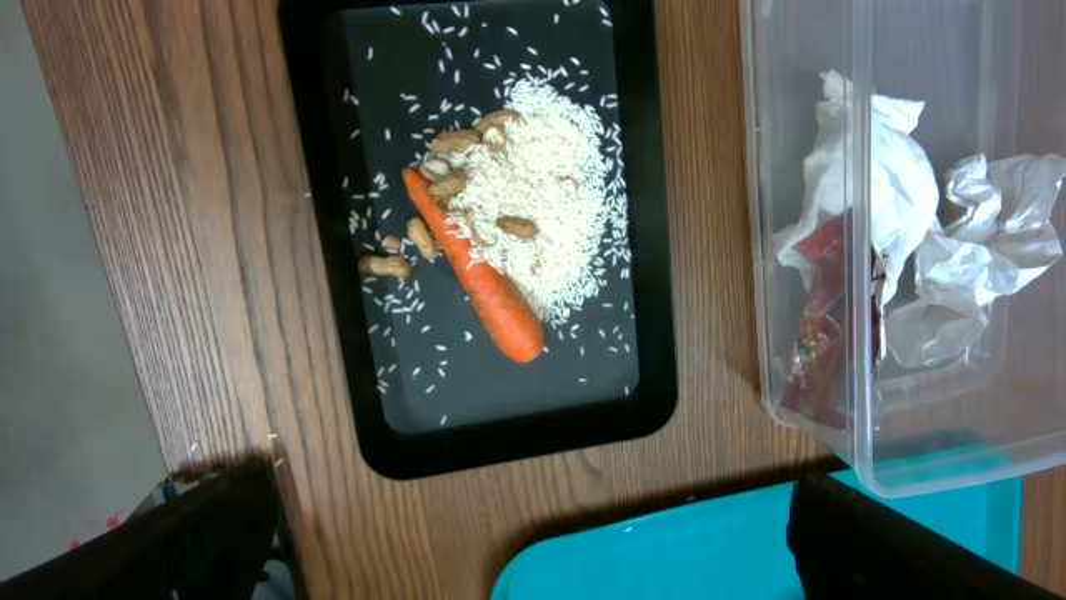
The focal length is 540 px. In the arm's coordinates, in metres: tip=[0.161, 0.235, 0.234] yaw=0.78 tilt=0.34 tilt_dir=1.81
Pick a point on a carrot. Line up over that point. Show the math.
Carrot: pixel (508, 319)
Spot straight below the gripper: (461, 293)
Offset right in the picture ~ 0.026 m
Offset up in the picture ~ -0.012 m
Picture right, in the arm's axes = (cos(yaw), sin(yaw)) = (cos(0.78), sin(0.78)) = (0.711, 0.703)
Picture up, in the arm's axes = (-sin(yaw), cos(yaw)) = (-0.703, 0.711)
Move = offset right * picture right + offset up * picture up = 0.026 * (0.711, 0.703) + (-0.012) * (-0.703, 0.711) = (0.027, 0.010) m
Goal = tip + move = (0.161, 0.235) + (0.027, 0.010) = (0.188, 0.245) m
Length of the move = sqrt(0.027**2 + 0.010**2) = 0.029 m
Lined up before moving (within 0.02 m)? 0.029 >= 0.02, so no
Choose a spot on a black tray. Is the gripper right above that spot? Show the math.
Black tray: pixel (505, 410)
Spot straight below the gripper: (461, 293)
Offset right in the picture ~ 0.028 m
Offset up in the picture ~ -0.077 m
Picture right, in the arm's axes = (cos(yaw), sin(yaw)) = (cos(0.78), sin(0.78)) = (0.711, 0.703)
Picture up, in the arm's axes = (-sin(yaw), cos(yaw)) = (-0.703, 0.711)
Move = offset right * picture right + offset up * picture up = 0.028 * (0.711, 0.703) + (-0.077) * (-0.703, 0.711) = (0.074, -0.035) m
Goal = tip + move = (0.161, 0.235) + (0.074, -0.035) = (0.235, 0.200) m
Length of the move = sqrt(0.074**2 + (-0.035)**2) = 0.082 m
Lined up (within 0.02 m)? 0.082 >= 0.02, so no
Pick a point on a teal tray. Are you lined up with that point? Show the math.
Teal tray: pixel (702, 550)
Spot straight below the gripper: (461, 293)
Offset right in the picture ~ 0.173 m
Offset up in the picture ~ -0.192 m
Picture right, in the arm's axes = (cos(yaw), sin(yaw)) = (cos(0.78), sin(0.78)) = (0.711, 0.703)
Picture up, in the arm's axes = (-sin(yaw), cos(yaw)) = (-0.703, 0.711)
Move = offset right * picture right + offset up * picture up = 0.173 * (0.711, 0.703) + (-0.192) * (-0.703, 0.711) = (0.258, -0.015) m
Goal = tip + move = (0.161, 0.235) + (0.258, -0.015) = (0.419, 0.220) m
Length of the move = sqrt(0.258**2 + (-0.015)**2) = 0.258 m
Lined up (within 0.02 m)? 0.258 >= 0.02, so no
